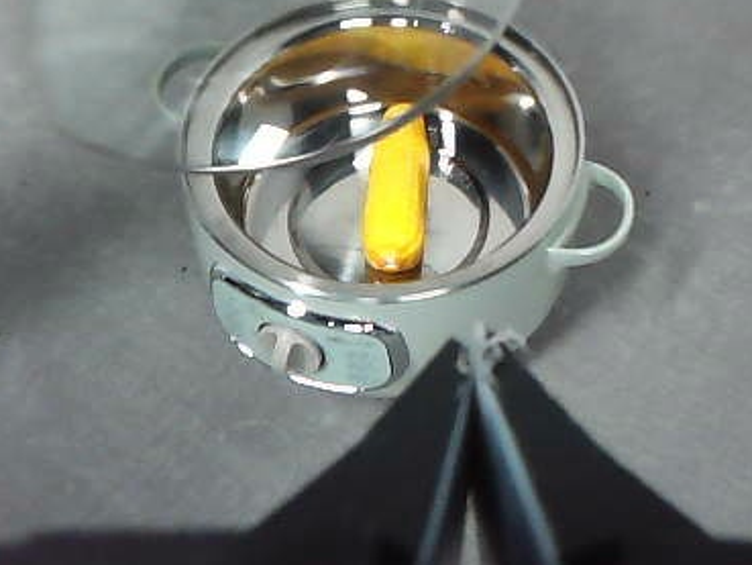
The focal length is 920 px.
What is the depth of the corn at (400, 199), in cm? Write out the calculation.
Physical span ~ 4.0 cm
Edge pixels: (363, 199), (428, 199)
Apparent span = 428 - 363 = 65 px
Depth = focal length * physical span / apparent span = 920 * 4.0 / 65 = 56.6 cm
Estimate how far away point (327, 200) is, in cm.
64.0
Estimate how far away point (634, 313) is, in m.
0.632
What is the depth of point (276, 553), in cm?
5.6
